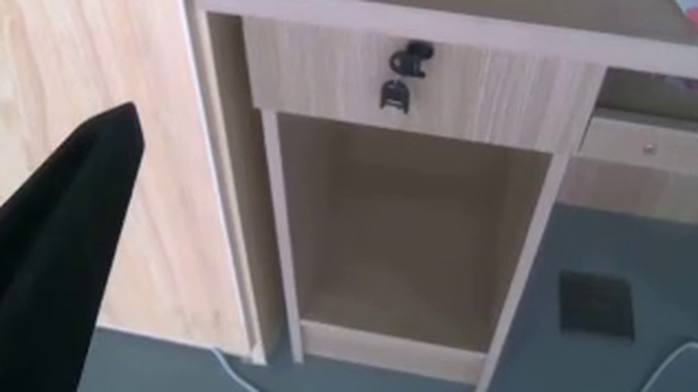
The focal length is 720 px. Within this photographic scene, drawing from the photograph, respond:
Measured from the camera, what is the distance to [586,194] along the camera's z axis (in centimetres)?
118.1

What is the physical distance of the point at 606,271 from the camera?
3.730ft

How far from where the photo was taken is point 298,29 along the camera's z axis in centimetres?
54.9

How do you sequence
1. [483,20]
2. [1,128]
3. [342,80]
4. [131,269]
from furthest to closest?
[131,269]
[1,128]
[342,80]
[483,20]

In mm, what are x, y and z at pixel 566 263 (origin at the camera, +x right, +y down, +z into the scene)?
(340, 105, 1143)

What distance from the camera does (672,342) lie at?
107.5cm

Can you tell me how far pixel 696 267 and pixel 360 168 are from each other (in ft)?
1.815

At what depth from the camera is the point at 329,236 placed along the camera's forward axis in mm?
1022

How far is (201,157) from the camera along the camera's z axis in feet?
2.211

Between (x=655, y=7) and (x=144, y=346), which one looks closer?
(x=655, y=7)

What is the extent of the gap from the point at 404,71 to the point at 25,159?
41.1 cm

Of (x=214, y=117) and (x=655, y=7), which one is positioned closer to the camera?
(x=655, y=7)

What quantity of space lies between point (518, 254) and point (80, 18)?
19.42 inches

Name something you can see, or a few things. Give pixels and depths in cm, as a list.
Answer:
- small keyed drawer (404, 86): 55.8 cm

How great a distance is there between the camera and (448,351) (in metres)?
0.951

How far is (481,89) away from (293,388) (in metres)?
0.605

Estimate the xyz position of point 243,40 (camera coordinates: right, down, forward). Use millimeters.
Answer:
(-92, -135, 625)

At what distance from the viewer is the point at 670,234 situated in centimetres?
117.8
